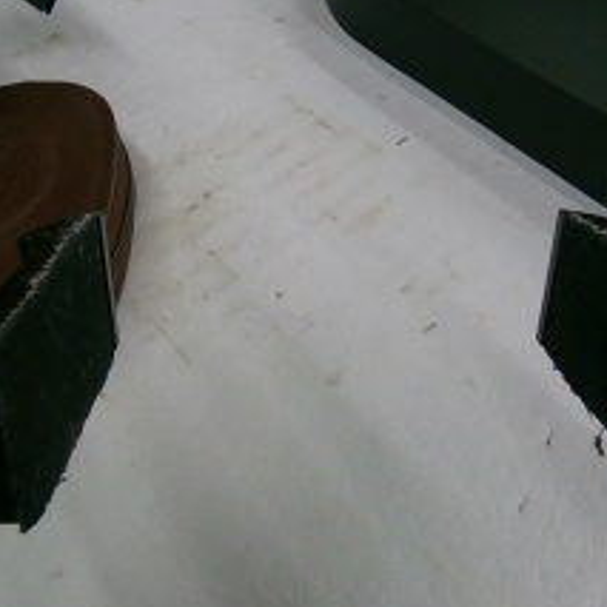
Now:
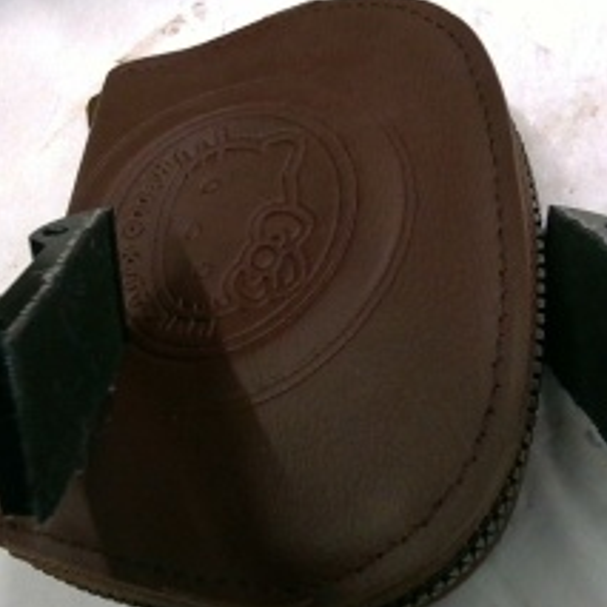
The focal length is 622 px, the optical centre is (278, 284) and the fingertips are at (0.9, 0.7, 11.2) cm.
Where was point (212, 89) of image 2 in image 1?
out of view
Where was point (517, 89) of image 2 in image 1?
[148, 146]
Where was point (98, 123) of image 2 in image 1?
out of view
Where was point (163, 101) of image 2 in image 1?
out of view
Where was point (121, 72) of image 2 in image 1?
out of view
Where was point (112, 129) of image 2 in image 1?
out of view
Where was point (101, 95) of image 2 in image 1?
out of view
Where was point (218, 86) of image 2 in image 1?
out of view
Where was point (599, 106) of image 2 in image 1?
[186, 160]
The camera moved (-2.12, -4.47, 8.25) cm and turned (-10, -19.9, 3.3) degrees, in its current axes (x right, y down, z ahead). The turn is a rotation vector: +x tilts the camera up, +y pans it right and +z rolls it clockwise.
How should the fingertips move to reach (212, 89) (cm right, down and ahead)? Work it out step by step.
Match in image 1: out of view, so can't triangulate
Depth ≈ 11.0 cm
Right of the camera = (x − centre x) × depth / focal length = (212 − 278) × 11.0 / 622 = -1.2 cm
Down from the camera = (y − centre y) × depth / focal length = (89 − 284) × 11.0 / 622 = -3.4 cm
Offset = (right, down, depth) − fingertips = (-1.2, -3.4, 11.0) − (0.9, 0.7, 11.2) = (-2.1, -4.1, -0.2) cm
Between the fingers? no
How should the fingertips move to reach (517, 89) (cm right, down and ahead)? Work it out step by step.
Match in image 1: (148, 146)
Lens distortion: small
With the camera's turn undone = (148, 146) rotated by (10, 19.9, -3.3) degrees = (354, 30)
Shift in x = 354 − 517 = -163 px
Pixels from centre = 354 − 278 = 76 px
Depth = (focal length × move right − pixels from centre × move ahead) / shift = (622 × (-2.12) − 76 × 8.25) / (-163) = (-1318.64 − 627) / (-163) = -1945.64 / (-163) = 11.9 cm
Right of the camera = (x − centre x) × depth / focal length = (517 − 278) × 11.9 / 622 = 4.6 cm
Down from the camera = (y − centre y) × depth / focal length = (89 − 284) × 11.9 / 622 = -3.7 cm
Offset = (right, down, depth) − fingertips = (4.6, -3.7, 11.9) − (0.9, 0.7, 11.2) = (3.7, -4.4, 0.7) cm
Between the fingers? no
